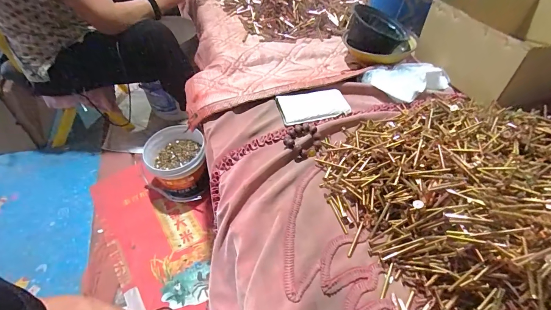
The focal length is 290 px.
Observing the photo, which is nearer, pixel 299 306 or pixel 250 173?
pixel 299 306

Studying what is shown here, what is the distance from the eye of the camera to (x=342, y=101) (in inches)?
27.16

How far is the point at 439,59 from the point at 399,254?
1.890ft

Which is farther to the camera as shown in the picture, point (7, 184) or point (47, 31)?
point (7, 184)

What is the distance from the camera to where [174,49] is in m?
1.007

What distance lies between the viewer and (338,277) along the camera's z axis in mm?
434

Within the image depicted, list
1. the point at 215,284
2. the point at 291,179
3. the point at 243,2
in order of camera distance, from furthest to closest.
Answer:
1. the point at 243,2
2. the point at 291,179
3. the point at 215,284

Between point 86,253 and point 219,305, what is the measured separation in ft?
2.437

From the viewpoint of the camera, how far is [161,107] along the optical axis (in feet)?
4.202

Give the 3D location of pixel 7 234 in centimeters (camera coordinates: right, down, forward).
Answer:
(-90.3, 26.9, 98.6)

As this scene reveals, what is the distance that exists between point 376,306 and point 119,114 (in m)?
1.169

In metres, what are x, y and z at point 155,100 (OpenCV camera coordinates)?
(-0.511, -0.232, 1.246)

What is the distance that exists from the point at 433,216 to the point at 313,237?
186 mm

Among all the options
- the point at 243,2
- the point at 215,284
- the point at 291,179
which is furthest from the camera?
the point at 243,2

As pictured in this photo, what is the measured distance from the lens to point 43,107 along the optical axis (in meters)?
1.101

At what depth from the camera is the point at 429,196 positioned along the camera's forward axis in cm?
45.9

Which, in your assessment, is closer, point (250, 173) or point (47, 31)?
point (250, 173)

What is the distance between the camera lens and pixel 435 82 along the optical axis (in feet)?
2.482

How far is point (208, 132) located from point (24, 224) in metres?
0.843

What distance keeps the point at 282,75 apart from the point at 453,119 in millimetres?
407

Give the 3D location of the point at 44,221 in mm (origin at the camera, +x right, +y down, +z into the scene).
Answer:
(-790, 228, 1002)

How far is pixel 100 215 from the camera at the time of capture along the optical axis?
3.336 ft

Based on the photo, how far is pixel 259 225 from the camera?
0.487 m
